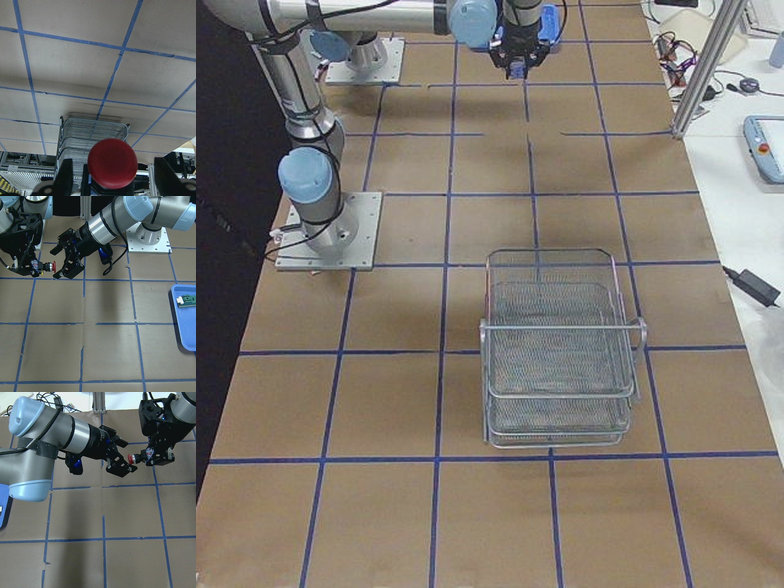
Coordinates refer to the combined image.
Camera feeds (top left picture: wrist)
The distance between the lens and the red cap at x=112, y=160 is 19.3 cm.
